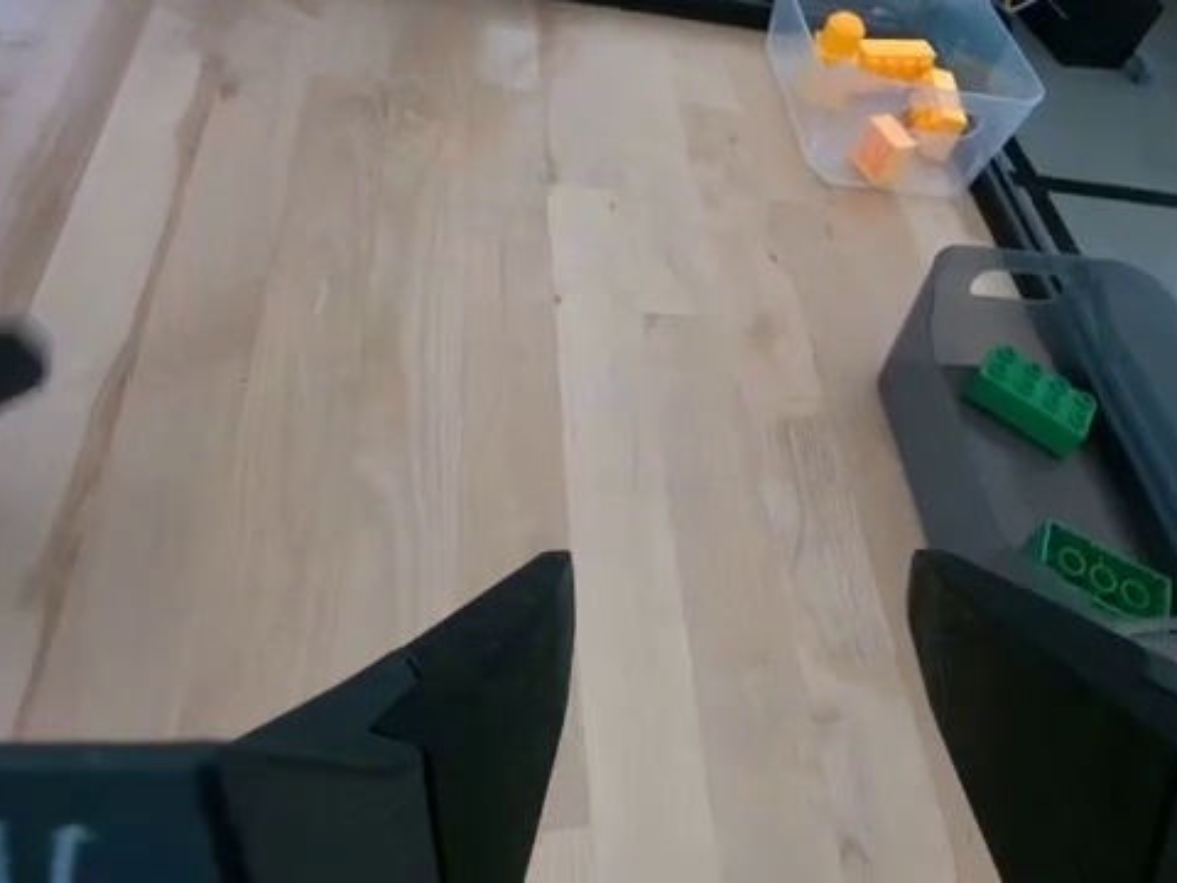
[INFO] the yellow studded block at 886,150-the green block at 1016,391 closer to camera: the green block
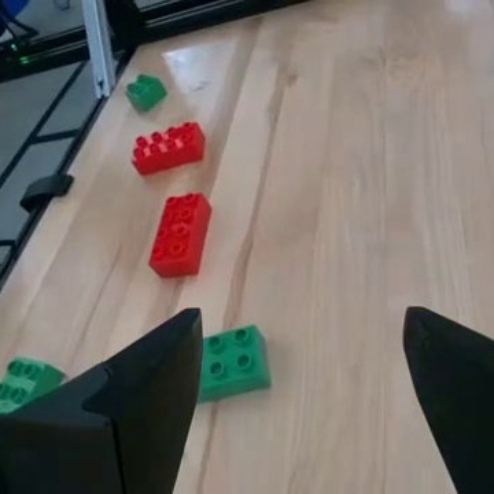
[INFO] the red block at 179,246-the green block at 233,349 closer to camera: the green block
